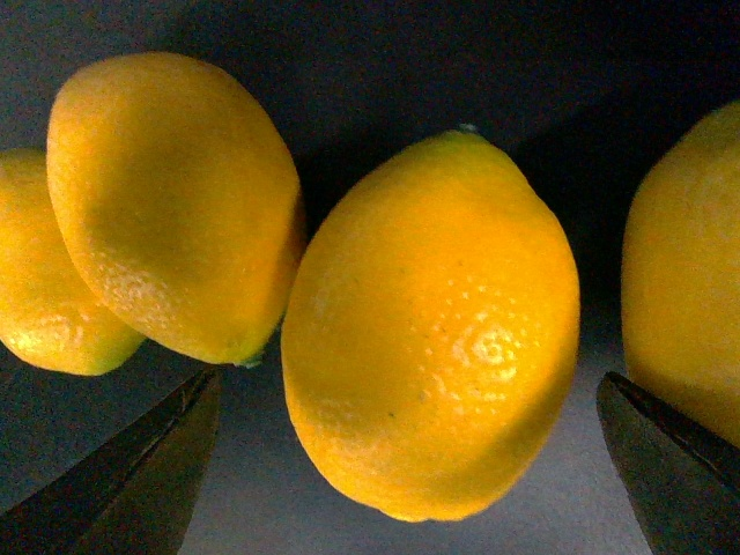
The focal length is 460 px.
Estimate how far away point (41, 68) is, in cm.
17.4
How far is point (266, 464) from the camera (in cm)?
15.8
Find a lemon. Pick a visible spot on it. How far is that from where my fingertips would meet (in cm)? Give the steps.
Where the fingertips would meet: pixel (406, 386), depth: about 10.0 cm
Lemon: pixel (430, 324), depth: about 8.0 cm
Ahead = object depth - fingertip depth = 8.0 - 10.0 = -2.0 cm
Right of the fingertips: about 0.3 cm
Down from the fingertips: about -1.5 cm
Distance = sqrt(ahead^2 + right^2 + down^2) = sqrt((-2.0)^2 + 0.3^2 + (-1.5)^2) = 2.5 cm
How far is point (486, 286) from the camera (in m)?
0.08
